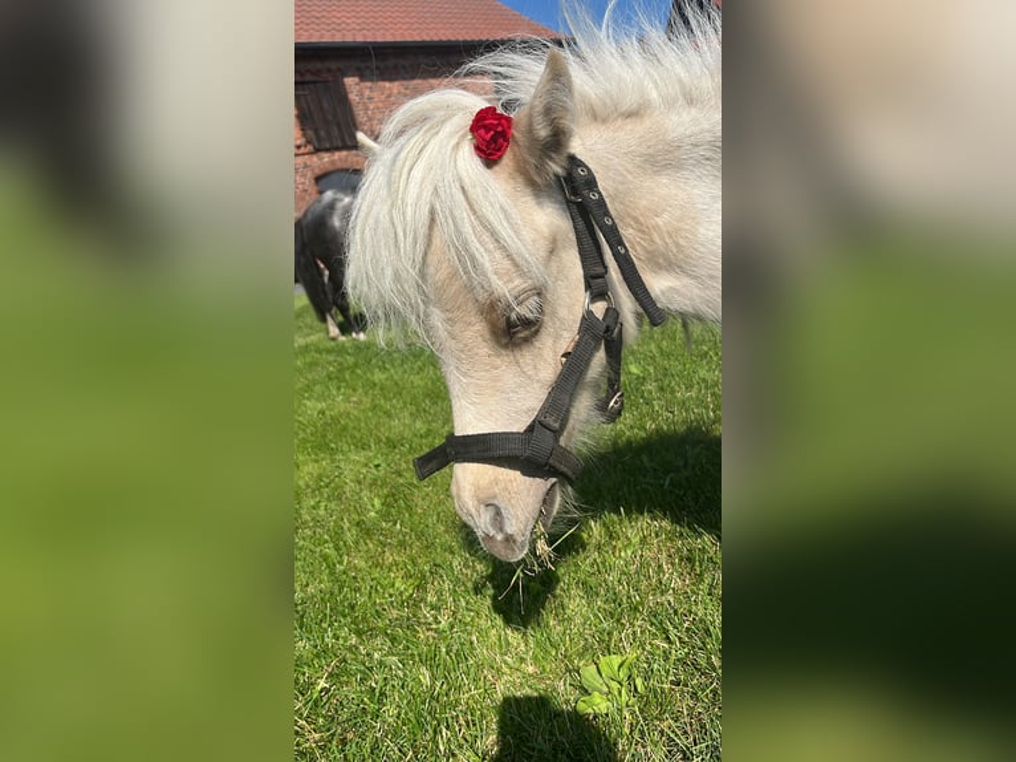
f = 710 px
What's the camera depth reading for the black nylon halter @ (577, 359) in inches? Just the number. 23.4
